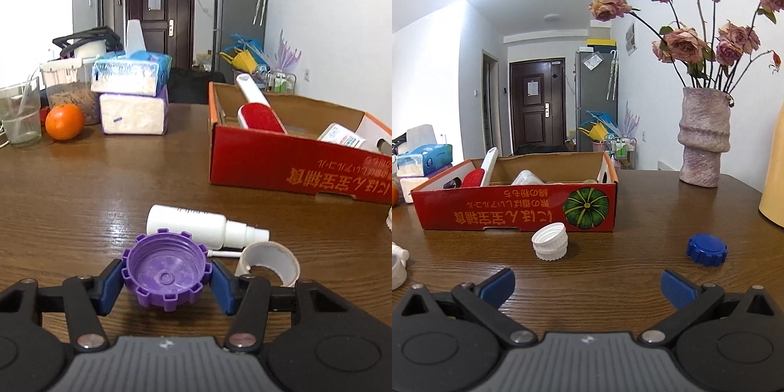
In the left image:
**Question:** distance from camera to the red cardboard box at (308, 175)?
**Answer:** 27.0 centimeters

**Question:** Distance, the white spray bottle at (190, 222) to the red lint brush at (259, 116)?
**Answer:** 21.6 centimeters

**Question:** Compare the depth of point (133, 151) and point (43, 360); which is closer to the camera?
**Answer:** Point (43, 360)

